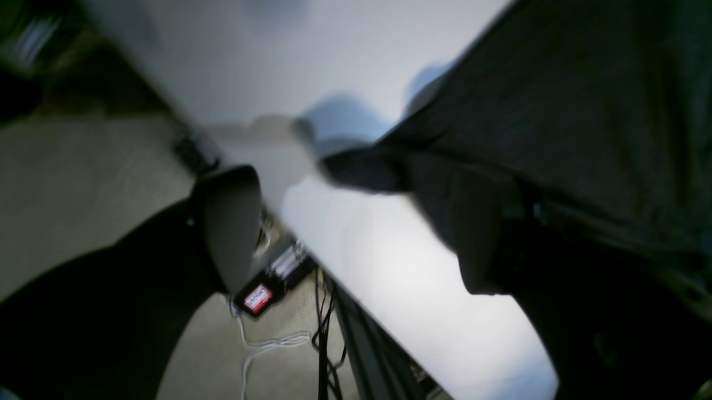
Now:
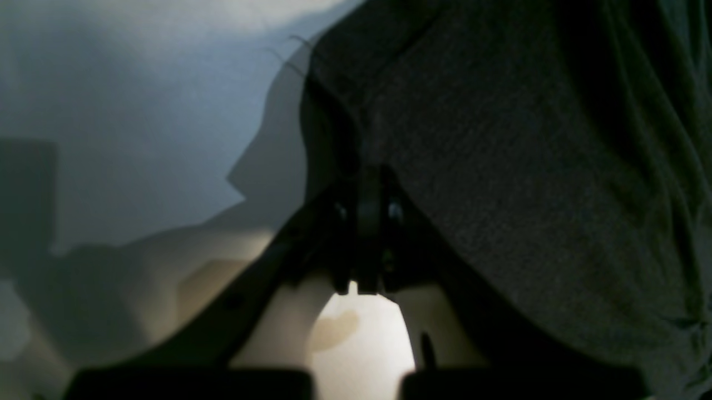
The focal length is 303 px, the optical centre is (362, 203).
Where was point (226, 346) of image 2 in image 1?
on the gripper
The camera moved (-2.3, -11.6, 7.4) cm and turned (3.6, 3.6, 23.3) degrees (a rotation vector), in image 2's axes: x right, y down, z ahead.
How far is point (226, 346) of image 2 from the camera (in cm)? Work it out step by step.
Same point in image 1: it moves with the camera, so can't triangulate
Estimated depth ≈ 5.1 cm
